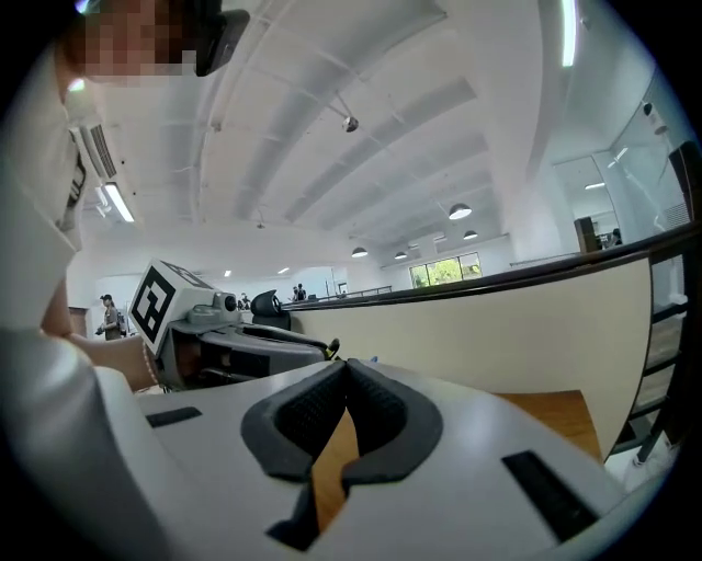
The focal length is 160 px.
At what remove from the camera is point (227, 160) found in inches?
84.40

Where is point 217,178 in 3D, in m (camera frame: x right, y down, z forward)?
(-2.519, -1.899, 2.383)

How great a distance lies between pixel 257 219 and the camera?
4210 mm

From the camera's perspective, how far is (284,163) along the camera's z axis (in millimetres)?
2736

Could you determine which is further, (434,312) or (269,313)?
(269,313)

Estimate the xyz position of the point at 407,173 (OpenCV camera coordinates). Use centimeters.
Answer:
(137.1, -247.0, 345.6)

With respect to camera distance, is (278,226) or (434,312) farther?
(278,226)

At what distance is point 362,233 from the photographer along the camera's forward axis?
592.6cm

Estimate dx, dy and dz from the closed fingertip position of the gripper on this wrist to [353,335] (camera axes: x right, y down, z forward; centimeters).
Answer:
(2.3, 19.0, 55.8)

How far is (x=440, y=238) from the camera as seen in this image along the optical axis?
223.96 inches

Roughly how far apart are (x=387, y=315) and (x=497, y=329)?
1.089ft

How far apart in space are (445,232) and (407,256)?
1744 millimetres

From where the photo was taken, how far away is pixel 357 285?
5704 millimetres

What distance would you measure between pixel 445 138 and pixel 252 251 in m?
5.247

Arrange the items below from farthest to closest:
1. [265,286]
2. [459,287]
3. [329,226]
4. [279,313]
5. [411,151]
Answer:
[329,226] → [265,286] → [411,151] → [279,313] → [459,287]

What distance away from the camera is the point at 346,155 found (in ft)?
9.496

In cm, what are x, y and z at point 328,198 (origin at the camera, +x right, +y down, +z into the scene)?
(-55.8, -206.3, 409.7)

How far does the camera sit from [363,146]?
2.722 meters

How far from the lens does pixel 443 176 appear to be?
3472 millimetres

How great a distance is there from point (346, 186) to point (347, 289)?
3.170 m

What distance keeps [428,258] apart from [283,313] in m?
6.011

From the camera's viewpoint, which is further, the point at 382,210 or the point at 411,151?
the point at 382,210

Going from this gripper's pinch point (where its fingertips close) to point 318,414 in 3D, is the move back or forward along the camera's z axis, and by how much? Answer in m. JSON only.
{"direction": "back", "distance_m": 0.035}

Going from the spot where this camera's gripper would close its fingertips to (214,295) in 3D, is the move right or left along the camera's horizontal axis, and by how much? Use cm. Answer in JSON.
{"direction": "left", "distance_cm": 14.0}

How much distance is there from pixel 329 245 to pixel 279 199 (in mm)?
2238

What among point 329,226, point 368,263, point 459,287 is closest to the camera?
point 459,287

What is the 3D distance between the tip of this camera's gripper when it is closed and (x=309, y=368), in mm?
23
